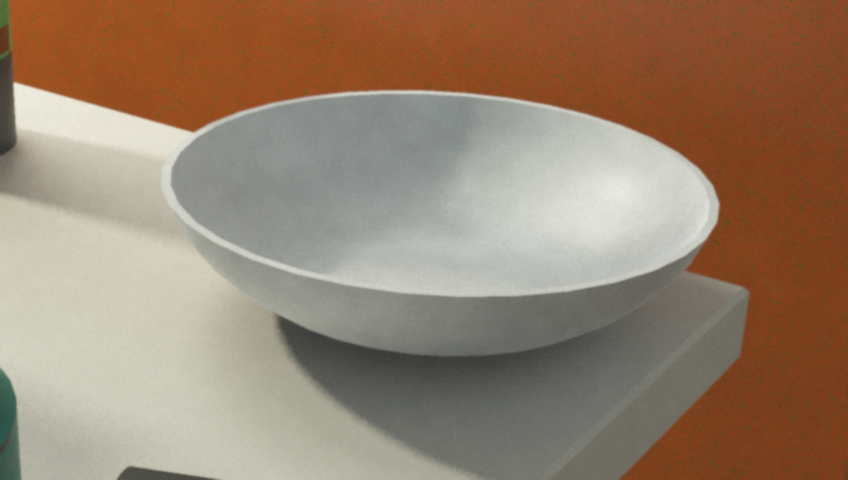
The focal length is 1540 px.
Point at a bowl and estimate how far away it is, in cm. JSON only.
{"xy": [438, 217], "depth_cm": 57.5}
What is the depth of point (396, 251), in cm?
55.1
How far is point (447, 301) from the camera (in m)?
0.429
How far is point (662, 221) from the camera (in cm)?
53.2
